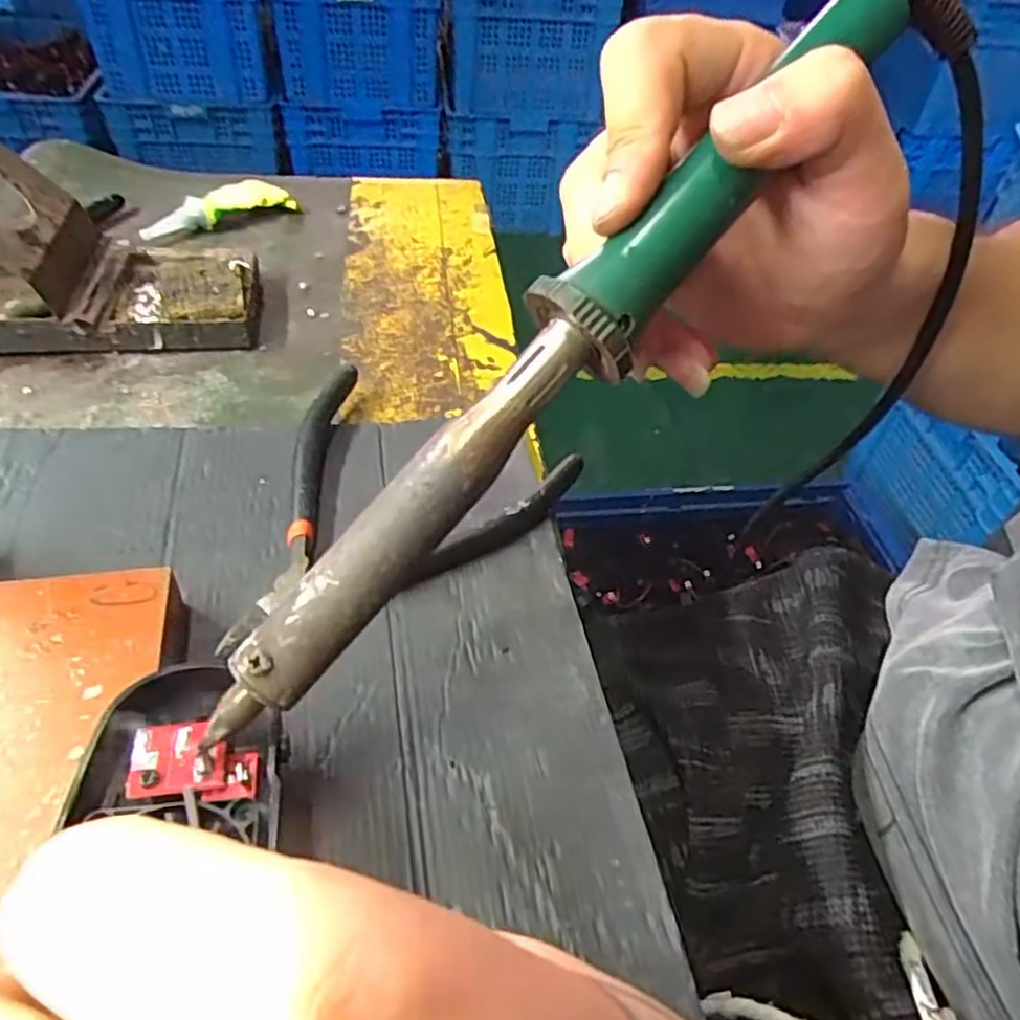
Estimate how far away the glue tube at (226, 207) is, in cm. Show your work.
Endpoints: (139, 232), (295, 198)
Actual size ≈ 9.7 cm
Size in the image = sqrt((295 - 139)^2 + (232 - 198)^2) = 160 px
Focal length ≈ 740 px
Depth = focal length * actual size / size in the image = 740 * 9.7 / 160 = 44.9 cm
